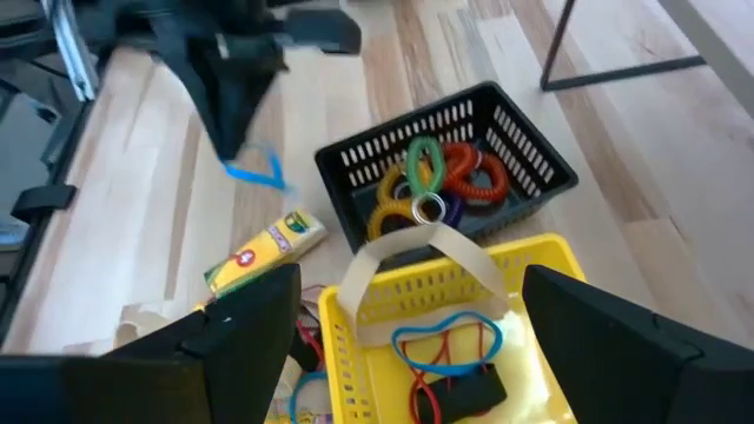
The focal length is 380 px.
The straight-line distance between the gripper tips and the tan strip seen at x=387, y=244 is 14.0 centimeters.
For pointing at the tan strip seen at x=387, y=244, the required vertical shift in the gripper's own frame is down.
